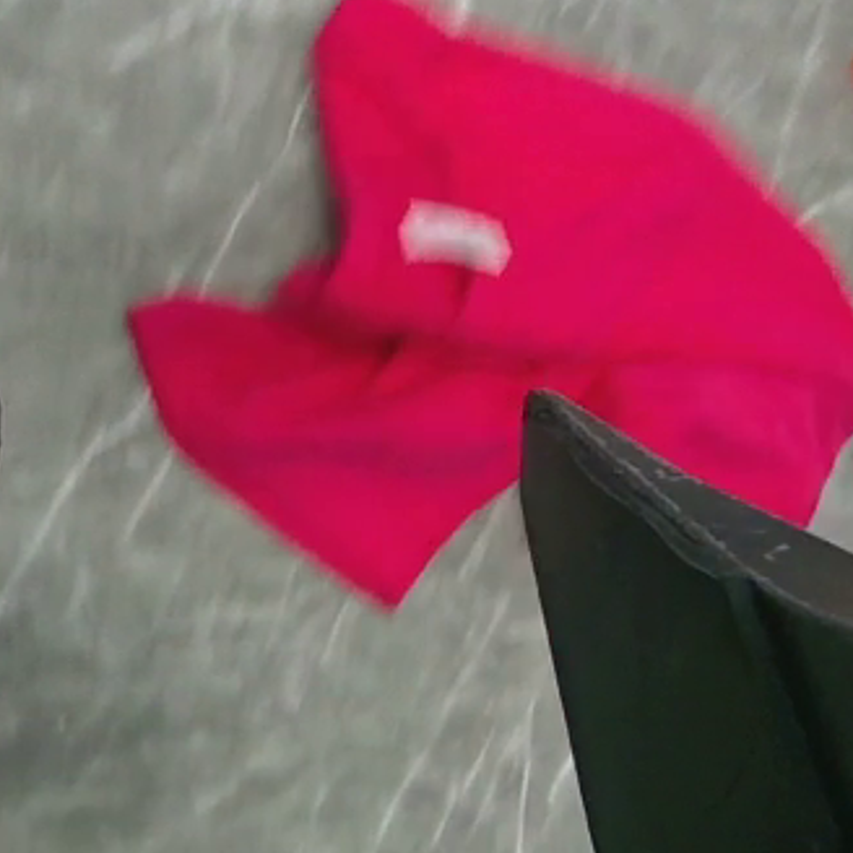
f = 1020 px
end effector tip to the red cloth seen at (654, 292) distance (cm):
39.3
